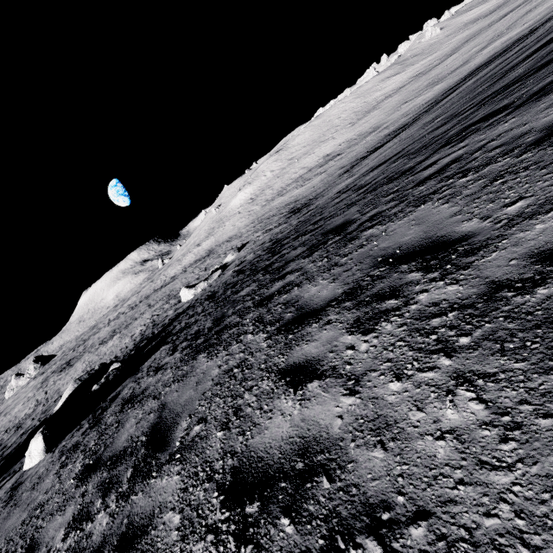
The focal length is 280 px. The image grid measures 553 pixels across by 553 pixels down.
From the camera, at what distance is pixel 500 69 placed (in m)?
12.3

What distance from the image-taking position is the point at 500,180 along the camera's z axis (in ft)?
10.9

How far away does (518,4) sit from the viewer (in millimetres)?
44094

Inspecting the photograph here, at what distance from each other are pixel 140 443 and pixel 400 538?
12.9 feet

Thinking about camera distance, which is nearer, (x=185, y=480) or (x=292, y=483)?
(x=292, y=483)

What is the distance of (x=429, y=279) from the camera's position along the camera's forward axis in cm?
263

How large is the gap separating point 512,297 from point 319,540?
1.87 meters

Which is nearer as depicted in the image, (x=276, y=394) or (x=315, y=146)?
(x=276, y=394)

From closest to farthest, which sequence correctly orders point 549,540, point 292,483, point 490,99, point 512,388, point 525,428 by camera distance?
point 549,540, point 525,428, point 512,388, point 292,483, point 490,99

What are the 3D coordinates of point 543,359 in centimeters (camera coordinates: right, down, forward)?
(137, 42, 142)

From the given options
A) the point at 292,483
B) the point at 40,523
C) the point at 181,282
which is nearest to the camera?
the point at 292,483

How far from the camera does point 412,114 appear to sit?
2983 centimetres

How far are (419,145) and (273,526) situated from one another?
1127 cm

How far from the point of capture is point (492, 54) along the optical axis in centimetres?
2766

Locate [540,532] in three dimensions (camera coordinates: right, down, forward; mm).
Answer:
(929, 902, 973)

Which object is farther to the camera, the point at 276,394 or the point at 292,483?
the point at 276,394

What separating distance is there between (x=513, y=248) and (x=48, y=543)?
5842mm

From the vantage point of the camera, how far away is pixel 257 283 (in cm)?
829

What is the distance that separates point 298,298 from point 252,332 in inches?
38.7

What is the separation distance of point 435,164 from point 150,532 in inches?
288

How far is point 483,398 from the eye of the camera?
1454 mm

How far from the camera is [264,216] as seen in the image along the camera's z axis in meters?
42.5

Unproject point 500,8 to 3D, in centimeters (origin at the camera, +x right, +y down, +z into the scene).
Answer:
(4450, -5325, 5488)
